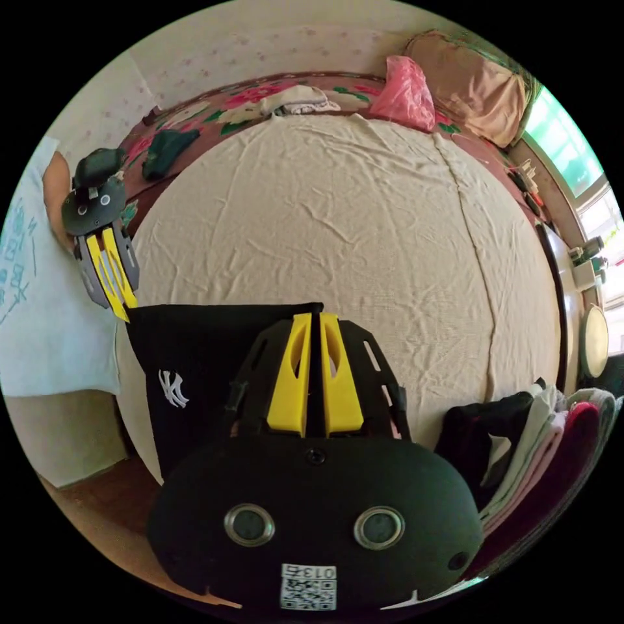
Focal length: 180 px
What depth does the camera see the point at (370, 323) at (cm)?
Maybe 23.7 cm.
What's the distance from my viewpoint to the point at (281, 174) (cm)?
Roughly 27.5 cm from the viewpoint.
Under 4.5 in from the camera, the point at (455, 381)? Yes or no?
No.
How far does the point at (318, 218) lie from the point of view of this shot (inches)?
The depth is 10.2 in.
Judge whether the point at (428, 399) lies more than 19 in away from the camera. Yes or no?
No.
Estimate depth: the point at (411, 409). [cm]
Depth: 22.0 cm.
